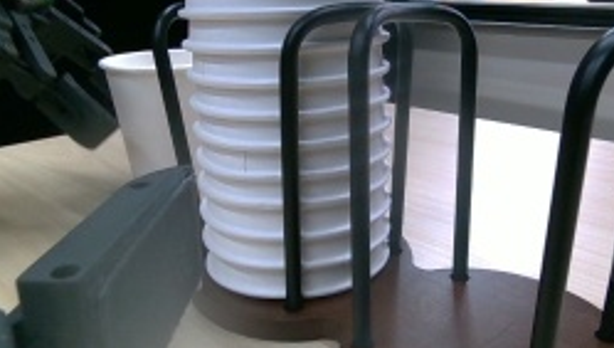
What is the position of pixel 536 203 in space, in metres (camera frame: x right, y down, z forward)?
(0.152, 0.020, 0.341)

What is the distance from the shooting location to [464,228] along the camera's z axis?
0.227 meters

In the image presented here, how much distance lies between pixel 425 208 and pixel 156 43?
0.193m

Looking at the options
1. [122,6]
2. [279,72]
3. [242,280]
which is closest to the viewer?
[279,72]

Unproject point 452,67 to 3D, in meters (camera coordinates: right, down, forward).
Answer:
(0.459, -0.333, 1.638)

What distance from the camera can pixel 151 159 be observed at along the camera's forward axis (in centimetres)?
33.0

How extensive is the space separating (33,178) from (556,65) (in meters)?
1.374

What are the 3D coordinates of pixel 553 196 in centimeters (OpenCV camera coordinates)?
(5.8, 0.5, 12.0)

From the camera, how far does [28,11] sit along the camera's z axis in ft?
1.101

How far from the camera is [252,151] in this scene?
0.670 ft

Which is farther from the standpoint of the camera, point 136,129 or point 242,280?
point 136,129

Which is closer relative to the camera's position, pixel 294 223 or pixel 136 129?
pixel 294 223

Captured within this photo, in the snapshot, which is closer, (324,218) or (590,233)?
(324,218)

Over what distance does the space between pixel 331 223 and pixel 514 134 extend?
341 millimetres

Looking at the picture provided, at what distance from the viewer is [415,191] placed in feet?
1.215

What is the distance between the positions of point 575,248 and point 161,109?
24.7 centimetres

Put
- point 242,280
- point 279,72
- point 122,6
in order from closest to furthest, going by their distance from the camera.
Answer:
point 279,72 → point 242,280 → point 122,6

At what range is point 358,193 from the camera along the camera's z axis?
0.176 metres

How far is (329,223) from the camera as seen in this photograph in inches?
8.47

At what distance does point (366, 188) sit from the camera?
17.6 centimetres

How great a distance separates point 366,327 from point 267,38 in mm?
108

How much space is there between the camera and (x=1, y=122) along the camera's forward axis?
76.8cm
